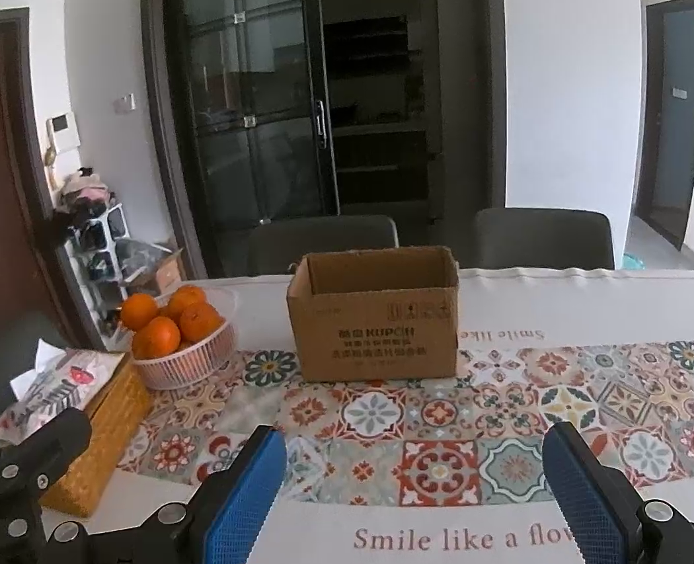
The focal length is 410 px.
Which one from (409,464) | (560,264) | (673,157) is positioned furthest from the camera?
(673,157)

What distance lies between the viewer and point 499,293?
0.771 m

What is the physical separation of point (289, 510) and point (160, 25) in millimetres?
2033

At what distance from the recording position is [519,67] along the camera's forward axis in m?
1.325

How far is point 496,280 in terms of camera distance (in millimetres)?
822

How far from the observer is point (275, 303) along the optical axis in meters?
0.854

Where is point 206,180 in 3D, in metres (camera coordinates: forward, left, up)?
(1.907, 0.707, 0.509)

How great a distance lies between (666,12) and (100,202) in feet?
15.117

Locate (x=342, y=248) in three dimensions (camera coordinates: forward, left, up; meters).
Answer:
(0.946, 0.012, 0.078)

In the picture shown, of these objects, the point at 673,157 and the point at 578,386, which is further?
the point at 673,157

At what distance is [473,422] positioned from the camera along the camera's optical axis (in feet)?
1.610

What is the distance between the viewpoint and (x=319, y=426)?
0.529 m

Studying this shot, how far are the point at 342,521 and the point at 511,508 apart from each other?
0.188m

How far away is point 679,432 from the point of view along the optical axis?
0.384 m

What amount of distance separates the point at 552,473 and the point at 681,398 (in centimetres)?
56.3

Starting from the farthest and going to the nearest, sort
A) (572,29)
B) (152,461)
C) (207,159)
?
(207,159) → (572,29) → (152,461)

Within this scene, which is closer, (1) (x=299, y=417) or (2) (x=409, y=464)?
(2) (x=409, y=464)

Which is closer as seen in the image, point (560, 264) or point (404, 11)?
point (560, 264)

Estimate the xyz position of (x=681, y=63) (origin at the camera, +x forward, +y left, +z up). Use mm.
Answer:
(2345, -2848, 2113)

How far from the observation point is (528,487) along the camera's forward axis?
0.384m

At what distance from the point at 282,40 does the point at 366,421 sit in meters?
1.633

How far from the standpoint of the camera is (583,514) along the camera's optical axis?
73 mm

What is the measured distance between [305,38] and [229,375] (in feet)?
4.805
